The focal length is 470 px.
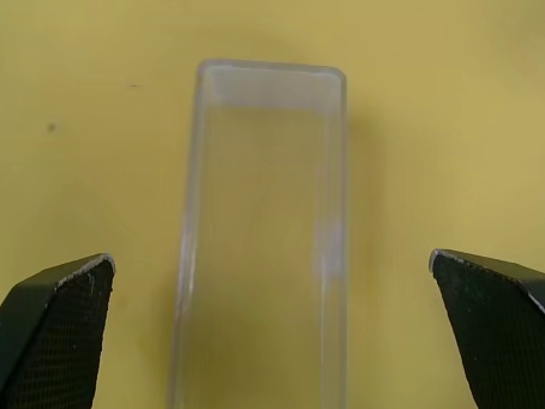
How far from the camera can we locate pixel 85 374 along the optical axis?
0.08 meters

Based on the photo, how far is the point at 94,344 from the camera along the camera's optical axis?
0.279ft

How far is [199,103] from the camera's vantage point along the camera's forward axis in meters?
0.13

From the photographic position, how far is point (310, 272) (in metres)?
0.11

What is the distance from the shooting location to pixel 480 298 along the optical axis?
87 millimetres

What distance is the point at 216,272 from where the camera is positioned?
0.365 ft

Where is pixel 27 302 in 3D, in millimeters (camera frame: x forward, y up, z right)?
(66, -15, -37)

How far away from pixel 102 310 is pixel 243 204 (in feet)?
0.14

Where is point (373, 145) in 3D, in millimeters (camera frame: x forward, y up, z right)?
(130, 16, 27)

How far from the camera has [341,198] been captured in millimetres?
121

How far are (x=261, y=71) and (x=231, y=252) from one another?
0.05 meters

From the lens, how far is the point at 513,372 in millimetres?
77

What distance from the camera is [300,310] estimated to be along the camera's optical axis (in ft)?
0.36

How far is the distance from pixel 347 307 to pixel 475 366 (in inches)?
1.24

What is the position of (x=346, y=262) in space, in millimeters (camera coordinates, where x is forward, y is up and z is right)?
(116, -14, 18)

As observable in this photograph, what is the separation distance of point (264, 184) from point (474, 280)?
0.05 meters

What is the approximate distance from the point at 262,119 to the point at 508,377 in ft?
0.27
